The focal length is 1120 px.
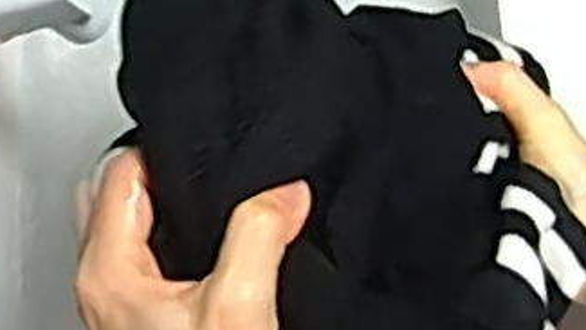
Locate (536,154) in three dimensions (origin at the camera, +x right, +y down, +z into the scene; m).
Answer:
(0.109, -0.005, 0.499)

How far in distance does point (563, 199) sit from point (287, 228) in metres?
0.163

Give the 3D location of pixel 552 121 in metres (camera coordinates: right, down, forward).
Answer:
(0.117, -0.020, 0.499)

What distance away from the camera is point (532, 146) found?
49.9 cm

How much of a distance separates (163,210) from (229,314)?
4.8cm

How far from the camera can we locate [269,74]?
396 millimetres

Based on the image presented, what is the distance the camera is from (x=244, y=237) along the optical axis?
1.213ft

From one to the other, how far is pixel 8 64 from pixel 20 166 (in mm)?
65

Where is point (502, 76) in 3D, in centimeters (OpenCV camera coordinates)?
(9.5, -4.0, 50.5)

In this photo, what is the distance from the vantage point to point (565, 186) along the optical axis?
0.488 meters

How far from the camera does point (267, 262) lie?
0.373m

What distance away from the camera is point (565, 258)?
473 mm

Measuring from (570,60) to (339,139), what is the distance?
0.797ft

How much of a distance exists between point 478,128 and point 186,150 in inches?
6.25

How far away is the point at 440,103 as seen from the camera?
19.16 inches

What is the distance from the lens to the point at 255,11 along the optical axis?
40.7 cm

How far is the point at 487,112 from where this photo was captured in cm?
50.0
